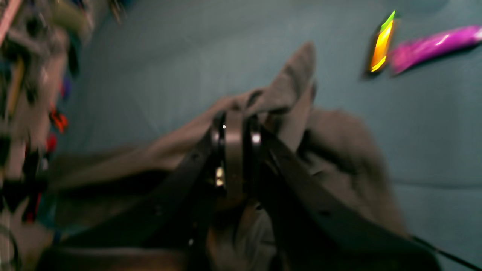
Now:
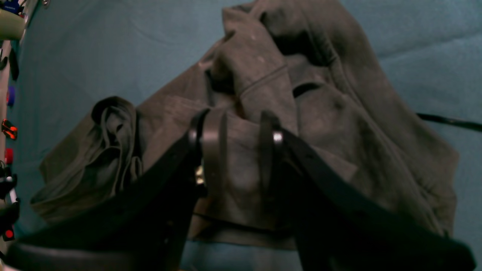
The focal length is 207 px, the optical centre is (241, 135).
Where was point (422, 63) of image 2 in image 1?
[428, 197]
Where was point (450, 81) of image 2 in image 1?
[447, 218]
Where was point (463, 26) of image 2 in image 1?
[464, 180]
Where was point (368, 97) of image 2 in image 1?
[382, 212]
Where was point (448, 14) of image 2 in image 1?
[455, 166]
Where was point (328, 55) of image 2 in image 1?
[357, 169]
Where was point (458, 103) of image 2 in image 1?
[450, 237]
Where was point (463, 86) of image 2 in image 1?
[456, 225]
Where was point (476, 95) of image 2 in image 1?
[465, 235]
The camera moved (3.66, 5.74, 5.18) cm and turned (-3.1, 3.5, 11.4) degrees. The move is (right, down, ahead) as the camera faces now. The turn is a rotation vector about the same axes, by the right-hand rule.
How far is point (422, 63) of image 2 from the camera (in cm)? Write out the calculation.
In image 1: (428, 197)
Lens distortion: small
With the camera's turn undone = (428, 197) rotated by (3.1, -3.5, -11.4) degrees = (411, 148)
Parallax in y = 148 - 63 = 85 px
Pixels from centre = 148 - 135 = 13 px
Depth = (focal length · move down - pixels from centre · move ahead) / parallax = (207 · 5.74 - 13 · 5.18) / 85 = (1188.18 - 67.34) / 85 = 1120.84 / 85 = 13.2 cm
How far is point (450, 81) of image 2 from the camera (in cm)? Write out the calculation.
In image 1: (447, 218)
Lens distortion: small
With the camera's turn undone = (447, 218) rotated by (3.1, -3.5, -11.4) degrees = (431, 163)
Parallax in y = 163 - 81 = 82 px
Pixels from centre = 163 - 135 = 28 px
Depth = (focal length · move down - pixels from centre · move ahead) / parallax = (207 · 5.74 - 28 · 5.18) / 82 = (1188.18 - 145.04) / 82 = 1043.14 / 82 = 12.7 cm
